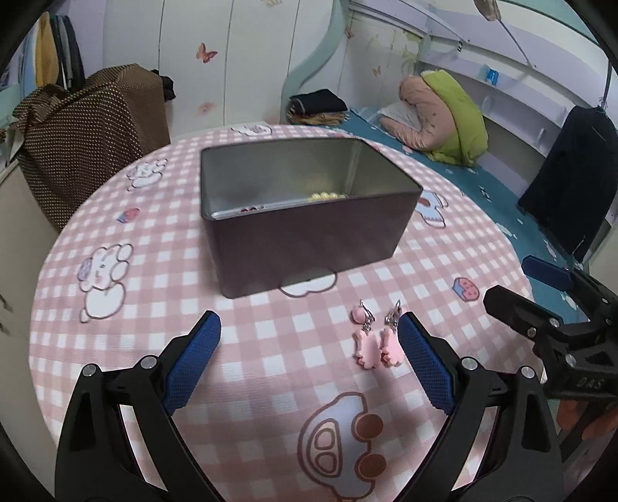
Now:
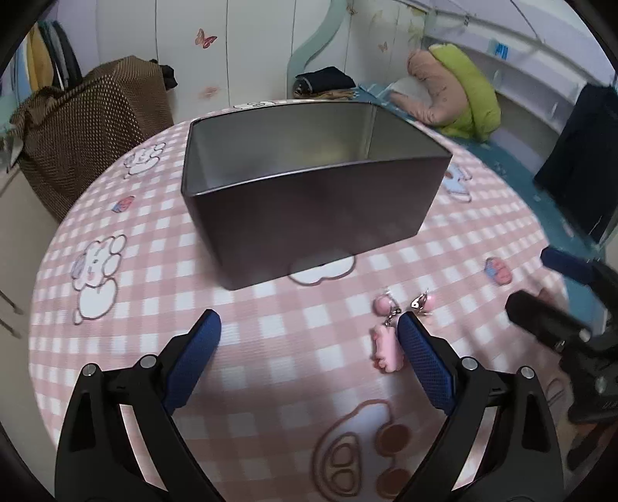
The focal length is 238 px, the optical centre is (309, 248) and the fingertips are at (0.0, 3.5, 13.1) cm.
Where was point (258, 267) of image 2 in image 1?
[255, 280]
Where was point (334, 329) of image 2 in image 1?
[317, 333]
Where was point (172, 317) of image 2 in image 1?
[178, 319]
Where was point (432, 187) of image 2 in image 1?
[405, 218]
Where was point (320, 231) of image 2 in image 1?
[309, 253]
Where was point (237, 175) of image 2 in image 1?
[238, 199]
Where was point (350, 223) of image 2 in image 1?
[334, 247]
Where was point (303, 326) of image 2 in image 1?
[292, 330]
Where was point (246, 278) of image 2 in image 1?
[245, 289]
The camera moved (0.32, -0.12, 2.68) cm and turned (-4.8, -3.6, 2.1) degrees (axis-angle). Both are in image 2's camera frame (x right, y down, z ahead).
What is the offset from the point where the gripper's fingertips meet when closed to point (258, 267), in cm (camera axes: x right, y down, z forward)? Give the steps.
Match in image 1: (255, 280)
Lens distortion: small
Corrected for the turn = (255, 280) rotated by (4.8, 3.6, -2.1) degrees = (272, 261)
Parallax in x = 272 - 258 = 14 px
Pixels from centre = 272 - 309 = -37 px
Depth = (focal length · move right - pixels from centre · move ahead) / parallax = (238 · 0.32 - (-37) · 2.68) / 14 = (76.16 - (-99.16)) / 14 = 175.32 / 14 = 12.5 cm
Right of the camera = (x - centre x) · depth / focal length = (258 - 309) · 12.5 / 238 = -2.7 cm
Down from the camera = (y - centre y) · depth / focal length = (267 - 248) · 12.5 / 238 = 1.0 cm
Offset = (right, down, depth) - fingertips = (-2.7, 1.0, 12.5) - (0.0, 3.5, 13.1) = (-2.7, -2.5, -0.6) cm
Between the fingers? no
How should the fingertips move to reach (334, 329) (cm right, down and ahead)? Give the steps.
Match in image 1: (317, 333)
Lens distortion: small
Corrected for the turn = (317, 333) rotated by (4.8, 3.6, -2.1) degrees = (334, 311)
Parallax in y = 311 - 329 = -18 px
Pixels from centre = 311 - 248 = 63 px
Depth = (focal length · move down - pixels from centre · move ahead) / parallax = (238 · (-0.12) - 63 · 2.68) / (-18) = (-28.56 - 168.84) / (-18) = -197.4 / (-18) = 11.0 cm
Right of the camera ≈ 1.2 cm
Down from the camera ≈ 3.9 cm
Offset = (right, down, depth) - fingertips = (1.2, 3.9, 11.0) - (0.0, 3.5, 13.1) = (1.2, 0.4, -2.1) cm
Between the fingers? yes
